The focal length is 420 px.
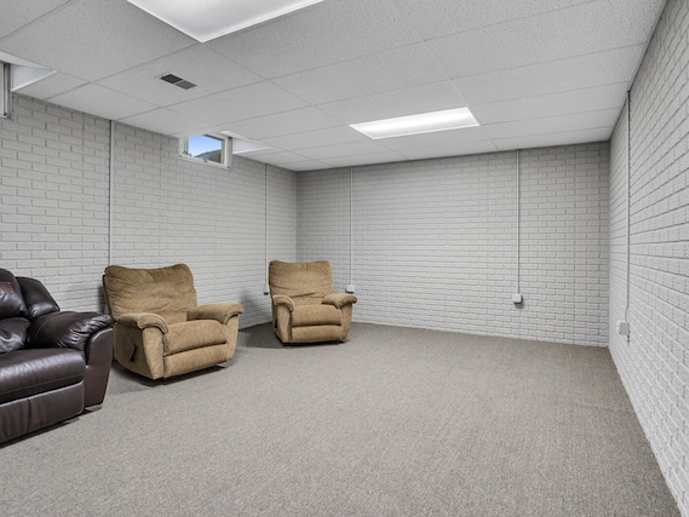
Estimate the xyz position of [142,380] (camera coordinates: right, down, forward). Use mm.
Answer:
(-1799, 1091, 3814)

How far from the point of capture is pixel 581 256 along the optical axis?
5.14 meters

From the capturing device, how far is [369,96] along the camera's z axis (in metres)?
3.67

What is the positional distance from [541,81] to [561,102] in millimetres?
575

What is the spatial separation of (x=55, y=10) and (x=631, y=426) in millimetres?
4364

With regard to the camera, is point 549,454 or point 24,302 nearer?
point 549,454

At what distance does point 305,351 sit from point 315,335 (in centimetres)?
27

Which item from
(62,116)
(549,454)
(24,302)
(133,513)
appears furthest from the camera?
(62,116)

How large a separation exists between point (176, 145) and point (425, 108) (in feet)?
10.1

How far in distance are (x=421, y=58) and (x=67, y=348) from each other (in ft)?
10.5

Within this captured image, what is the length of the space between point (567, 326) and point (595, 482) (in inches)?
139

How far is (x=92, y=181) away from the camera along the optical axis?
4.36 m

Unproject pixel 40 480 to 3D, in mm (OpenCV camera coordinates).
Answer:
(-1524, 1114, 2167)

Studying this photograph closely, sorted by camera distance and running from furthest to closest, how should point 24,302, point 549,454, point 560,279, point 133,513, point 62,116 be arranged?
point 560,279 → point 62,116 → point 24,302 → point 549,454 → point 133,513

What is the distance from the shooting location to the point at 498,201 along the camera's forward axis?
5.64 meters

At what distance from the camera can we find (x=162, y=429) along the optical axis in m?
2.77

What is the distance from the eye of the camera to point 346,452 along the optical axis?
2.42 meters

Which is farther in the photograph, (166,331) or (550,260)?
(550,260)

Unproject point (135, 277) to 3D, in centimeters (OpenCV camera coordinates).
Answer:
(-210, 19, 430)

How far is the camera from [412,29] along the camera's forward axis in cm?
257

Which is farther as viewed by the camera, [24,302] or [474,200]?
[474,200]

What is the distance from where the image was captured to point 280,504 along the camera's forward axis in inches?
75.9

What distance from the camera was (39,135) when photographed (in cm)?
393
